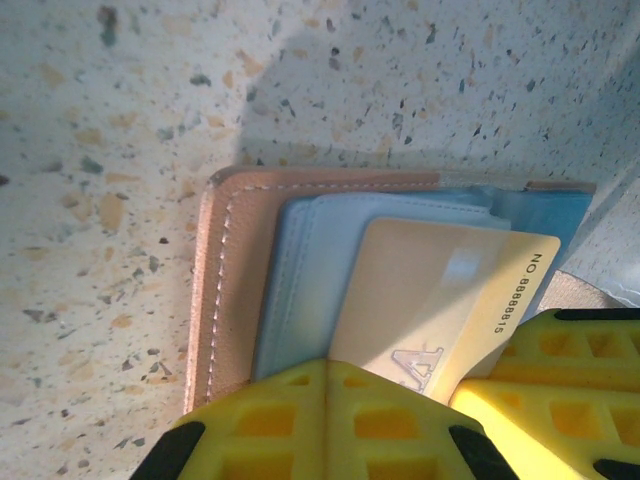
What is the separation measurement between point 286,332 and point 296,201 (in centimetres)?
2.8

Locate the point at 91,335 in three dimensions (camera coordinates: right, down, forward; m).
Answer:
(-0.037, 0.016, 0.063)

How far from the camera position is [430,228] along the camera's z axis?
0.086 m

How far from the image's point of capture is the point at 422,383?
0.362 feet

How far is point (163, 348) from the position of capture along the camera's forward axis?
73 mm

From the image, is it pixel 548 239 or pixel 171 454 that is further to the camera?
pixel 548 239

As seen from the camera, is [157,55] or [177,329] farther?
[177,329]

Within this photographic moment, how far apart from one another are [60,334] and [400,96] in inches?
2.95

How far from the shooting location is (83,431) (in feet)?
0.230

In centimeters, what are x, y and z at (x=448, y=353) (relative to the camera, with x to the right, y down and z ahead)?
(3.5, 3.1, 10.7)

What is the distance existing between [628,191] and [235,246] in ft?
0.734

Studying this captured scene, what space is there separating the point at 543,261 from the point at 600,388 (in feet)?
0.132

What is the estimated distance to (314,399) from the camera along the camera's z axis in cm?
7.1

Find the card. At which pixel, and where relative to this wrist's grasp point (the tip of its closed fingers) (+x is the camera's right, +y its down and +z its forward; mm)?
(440, 290), offset (28, -22, 1)

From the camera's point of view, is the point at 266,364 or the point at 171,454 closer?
the point at 171,454

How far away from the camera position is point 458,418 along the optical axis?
0.064 m

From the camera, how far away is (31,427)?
6.4 centimetres

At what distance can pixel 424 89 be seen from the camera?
0.273 ft
